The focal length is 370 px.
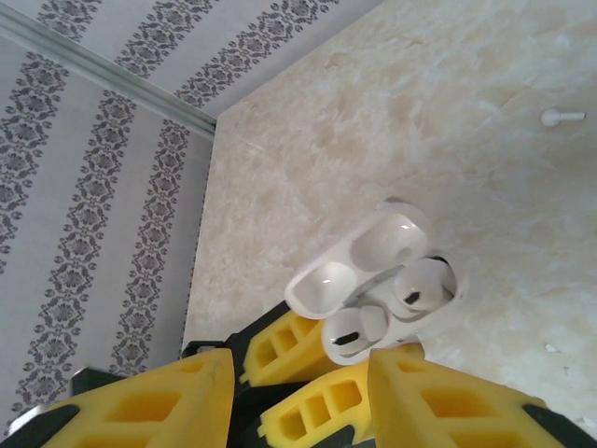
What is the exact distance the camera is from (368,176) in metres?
0.49

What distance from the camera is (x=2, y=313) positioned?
1.907 ft

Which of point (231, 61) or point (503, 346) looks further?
point (231, 61)

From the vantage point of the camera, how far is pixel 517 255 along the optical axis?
33.7 centimetres

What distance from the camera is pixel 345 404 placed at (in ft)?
0.43

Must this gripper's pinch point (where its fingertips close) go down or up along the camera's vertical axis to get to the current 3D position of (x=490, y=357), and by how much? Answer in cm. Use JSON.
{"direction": "down", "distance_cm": 8.2}

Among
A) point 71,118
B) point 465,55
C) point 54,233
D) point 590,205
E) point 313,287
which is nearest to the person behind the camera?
point 313,287

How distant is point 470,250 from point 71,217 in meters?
0.67

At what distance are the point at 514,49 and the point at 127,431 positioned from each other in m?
0.48

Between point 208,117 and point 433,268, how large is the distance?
34.54 inches

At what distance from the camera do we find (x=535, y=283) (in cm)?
32.0

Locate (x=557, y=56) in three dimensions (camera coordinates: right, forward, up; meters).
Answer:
(0.256, 0.359, 0.170)

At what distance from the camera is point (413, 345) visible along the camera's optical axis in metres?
0.13

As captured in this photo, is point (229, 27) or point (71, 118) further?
point (71, 118)

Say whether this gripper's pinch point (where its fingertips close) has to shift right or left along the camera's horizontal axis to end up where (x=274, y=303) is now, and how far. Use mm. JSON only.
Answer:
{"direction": "left", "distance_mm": 37}

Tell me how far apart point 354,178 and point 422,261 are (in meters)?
0.40

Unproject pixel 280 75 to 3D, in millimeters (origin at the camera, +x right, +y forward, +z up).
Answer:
(-37, 728, 304)

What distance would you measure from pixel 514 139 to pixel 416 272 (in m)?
0.33

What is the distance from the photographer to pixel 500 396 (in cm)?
6.6

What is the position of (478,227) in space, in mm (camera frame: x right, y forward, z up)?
(182, 370, 1)

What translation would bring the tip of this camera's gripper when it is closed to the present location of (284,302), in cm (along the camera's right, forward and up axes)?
(-0.7, 7.0, 0.2)

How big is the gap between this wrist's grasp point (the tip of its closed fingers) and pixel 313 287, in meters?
0.04

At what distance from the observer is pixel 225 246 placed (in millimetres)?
700

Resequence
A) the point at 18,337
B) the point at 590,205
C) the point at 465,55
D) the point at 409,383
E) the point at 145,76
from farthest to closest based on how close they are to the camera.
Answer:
the point at 145,76, the point at 18,337, the point at 465,55, the point at 590,205, the point at 409,383

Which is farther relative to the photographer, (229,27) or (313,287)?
(229,27)

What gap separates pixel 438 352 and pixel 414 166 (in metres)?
0.21

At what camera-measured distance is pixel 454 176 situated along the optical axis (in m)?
0.40
